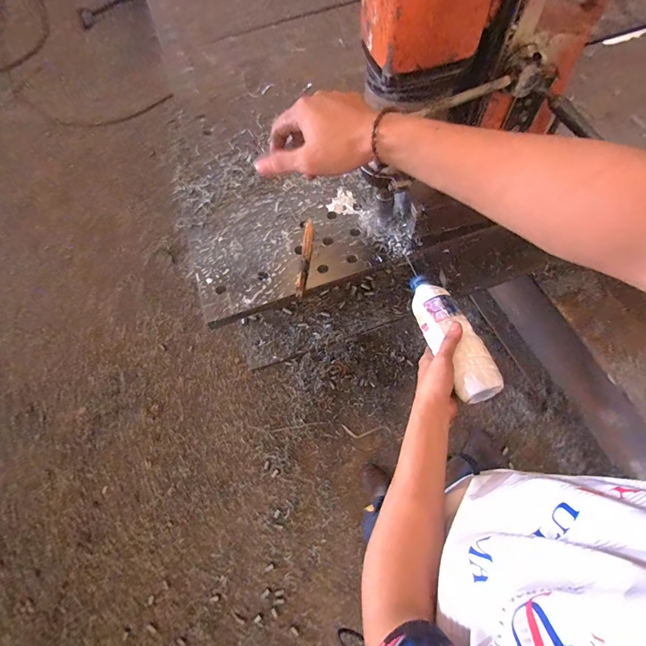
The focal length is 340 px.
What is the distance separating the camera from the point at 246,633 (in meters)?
1.078

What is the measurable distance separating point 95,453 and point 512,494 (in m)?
1.474

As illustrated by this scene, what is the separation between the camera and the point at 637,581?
18.7cm

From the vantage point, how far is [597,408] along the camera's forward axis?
3.965 feet

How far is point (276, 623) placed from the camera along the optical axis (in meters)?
1.090

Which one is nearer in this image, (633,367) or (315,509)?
(633,367)

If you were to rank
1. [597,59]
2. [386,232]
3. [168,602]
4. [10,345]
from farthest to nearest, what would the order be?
1. [10,345]
2. [168,602]
3. [597,59]
4. [386,232]

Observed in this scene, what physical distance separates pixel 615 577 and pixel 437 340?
0.345m

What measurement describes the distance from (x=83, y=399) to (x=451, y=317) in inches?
57.74

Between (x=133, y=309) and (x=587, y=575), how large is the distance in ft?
5.696

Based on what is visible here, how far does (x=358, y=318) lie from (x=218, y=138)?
66.2cm

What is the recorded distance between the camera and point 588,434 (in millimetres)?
1226

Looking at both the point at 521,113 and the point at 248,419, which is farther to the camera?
the point at 248,419

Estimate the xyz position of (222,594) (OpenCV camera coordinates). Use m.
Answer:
(-0.332, 0.898, 1.117)

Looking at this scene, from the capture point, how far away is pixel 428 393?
461mm

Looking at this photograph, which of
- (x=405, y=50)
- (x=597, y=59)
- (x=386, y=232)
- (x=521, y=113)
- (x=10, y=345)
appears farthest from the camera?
(x=10, y=345)

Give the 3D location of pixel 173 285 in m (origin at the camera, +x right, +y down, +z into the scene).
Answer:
(-0.715, -0.181, 1.609)

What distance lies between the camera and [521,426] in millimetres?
1304

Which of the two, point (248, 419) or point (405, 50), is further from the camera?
point (248, 419)

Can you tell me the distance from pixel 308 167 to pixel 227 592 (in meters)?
1.346

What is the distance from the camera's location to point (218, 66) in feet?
3.356

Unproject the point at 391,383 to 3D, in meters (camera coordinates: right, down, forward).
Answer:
(0.282, 0.252, 1.391)

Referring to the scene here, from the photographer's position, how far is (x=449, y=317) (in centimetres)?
51.1
